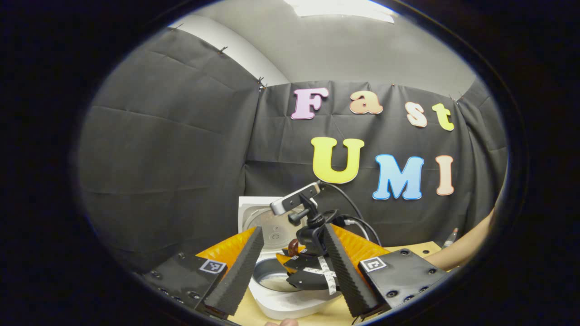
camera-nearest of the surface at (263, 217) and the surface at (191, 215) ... The surface at (263, 217).
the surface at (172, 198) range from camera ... 54.7cm.
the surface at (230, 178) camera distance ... 94.5cm.
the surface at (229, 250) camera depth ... 8.7cm.
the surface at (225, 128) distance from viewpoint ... 89.1cm.
